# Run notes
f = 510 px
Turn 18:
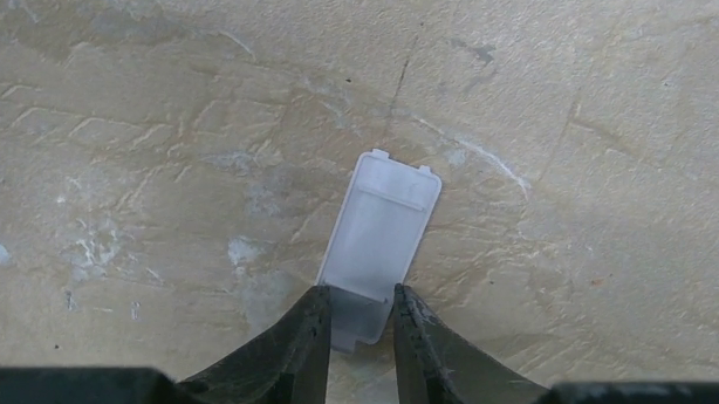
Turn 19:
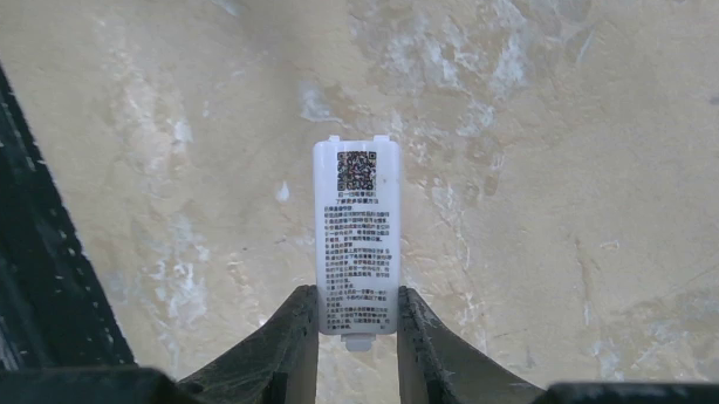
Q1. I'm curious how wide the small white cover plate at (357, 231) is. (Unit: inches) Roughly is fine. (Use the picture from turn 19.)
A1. 1in

